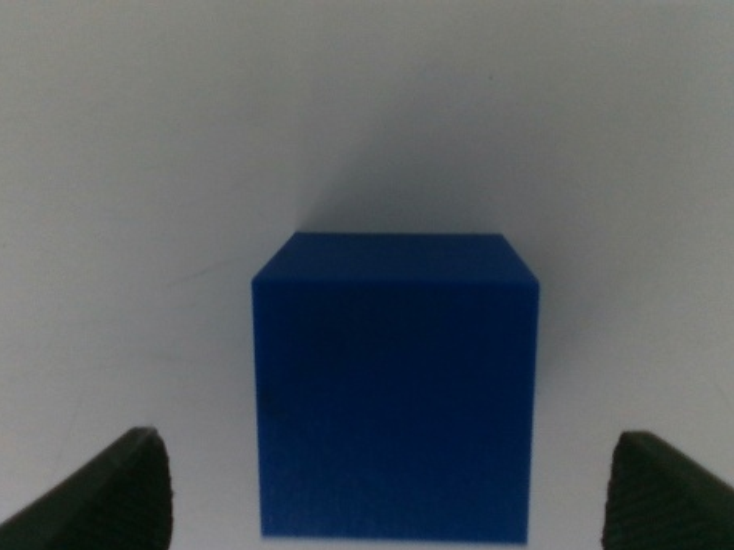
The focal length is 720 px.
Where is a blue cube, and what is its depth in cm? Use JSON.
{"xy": [398, 313], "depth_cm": 12.2}
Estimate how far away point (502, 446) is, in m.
0.127
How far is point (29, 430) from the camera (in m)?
0.185
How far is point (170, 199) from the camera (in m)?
0.169
